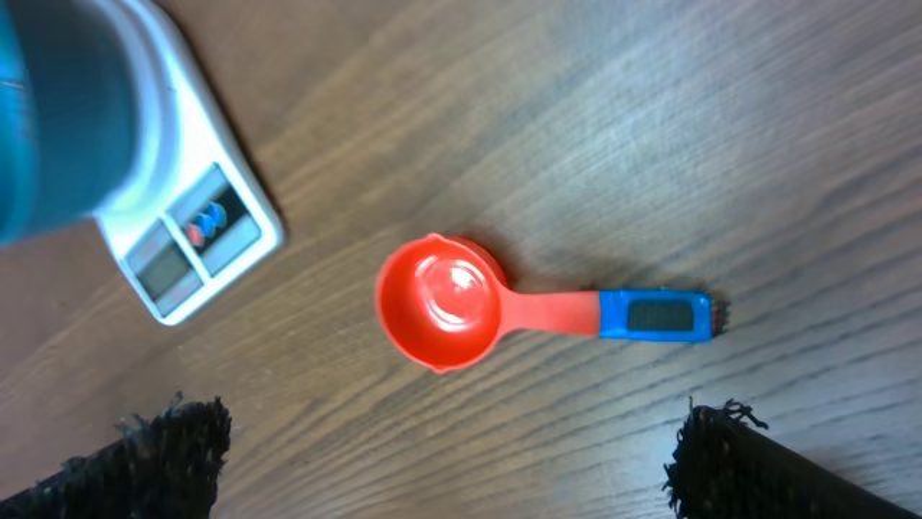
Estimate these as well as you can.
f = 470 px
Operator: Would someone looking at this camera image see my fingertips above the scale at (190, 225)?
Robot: no
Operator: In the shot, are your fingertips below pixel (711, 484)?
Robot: no
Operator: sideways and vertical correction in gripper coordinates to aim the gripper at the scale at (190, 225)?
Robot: 0.180 metres to the left; 0.039 metres down
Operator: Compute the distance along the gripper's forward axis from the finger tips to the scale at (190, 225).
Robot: 0.220 metres
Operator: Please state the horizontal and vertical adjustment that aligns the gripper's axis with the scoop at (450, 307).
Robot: 0.004 metres to the left; 0.052 metres down
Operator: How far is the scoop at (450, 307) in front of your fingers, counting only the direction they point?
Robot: 0.136 metres
